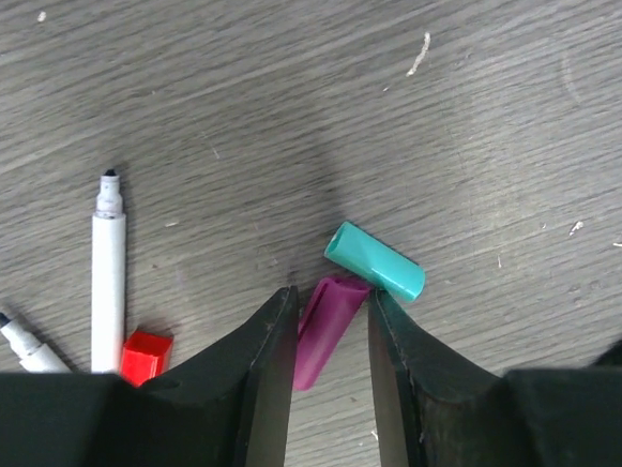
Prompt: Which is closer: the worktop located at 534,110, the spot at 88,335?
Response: the worktop located at 534,110

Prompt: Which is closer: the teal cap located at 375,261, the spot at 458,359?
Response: the spot at 458,359

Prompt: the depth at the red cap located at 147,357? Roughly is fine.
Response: 147 mm

